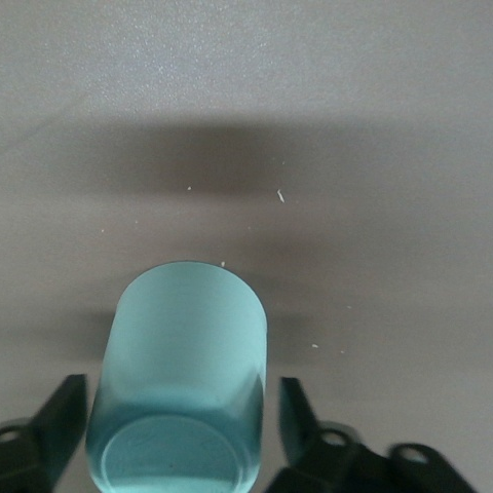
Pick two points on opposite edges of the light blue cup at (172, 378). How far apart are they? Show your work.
True size ≈ 5.8 cm
Opposite edges: (102, 374), (263, 384)
Size in pixels = √((263 − 102)² + (384 − 374)²) = 161 px
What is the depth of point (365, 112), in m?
0.162
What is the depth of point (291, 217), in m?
0.179
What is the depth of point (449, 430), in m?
0.219
